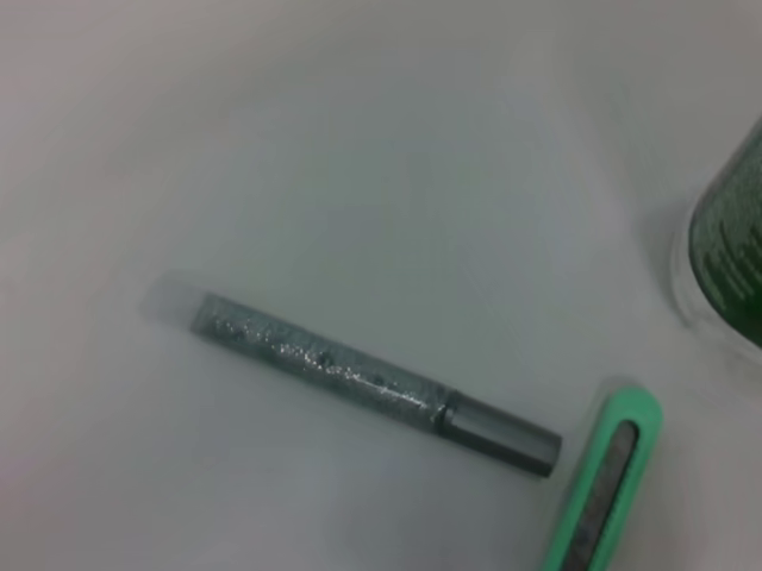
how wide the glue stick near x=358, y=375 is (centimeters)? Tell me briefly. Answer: Probably around 1.4cm.
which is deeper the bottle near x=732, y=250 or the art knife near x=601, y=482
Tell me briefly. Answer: Looks like the art knife.
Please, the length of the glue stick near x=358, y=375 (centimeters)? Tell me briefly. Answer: around 11.4cm
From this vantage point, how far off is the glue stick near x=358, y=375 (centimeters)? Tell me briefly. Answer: Estimated at 20.8cm.
